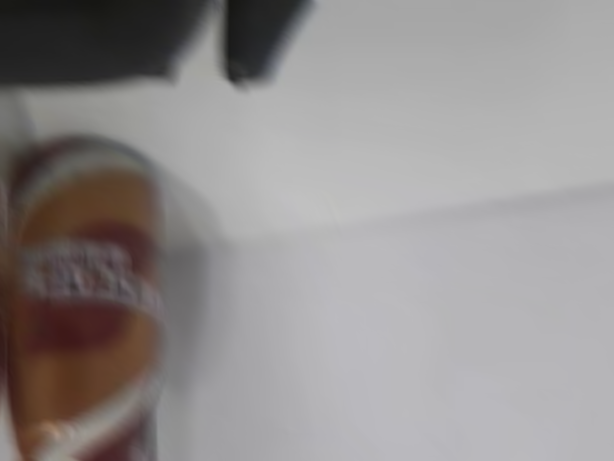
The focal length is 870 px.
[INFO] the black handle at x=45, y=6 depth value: 0.074 m
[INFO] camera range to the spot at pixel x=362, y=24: 0.274 m
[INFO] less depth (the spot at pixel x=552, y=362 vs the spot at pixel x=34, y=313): the spot at pixel x=34, y=313
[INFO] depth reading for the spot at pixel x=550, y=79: 0.308 m
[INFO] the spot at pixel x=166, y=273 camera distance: 0.373 m
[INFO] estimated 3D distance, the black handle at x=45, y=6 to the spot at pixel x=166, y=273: 0.304 m
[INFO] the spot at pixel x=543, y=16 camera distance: 0.282 m
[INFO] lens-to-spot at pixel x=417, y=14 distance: 0.274 m
